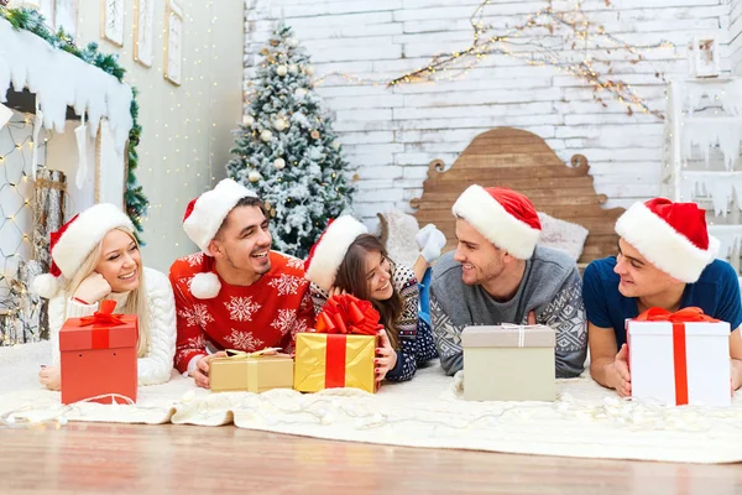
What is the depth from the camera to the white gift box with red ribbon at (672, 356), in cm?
183.8
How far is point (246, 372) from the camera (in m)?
2.035
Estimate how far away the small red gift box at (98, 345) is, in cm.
186.8
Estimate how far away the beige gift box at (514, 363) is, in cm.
191.2
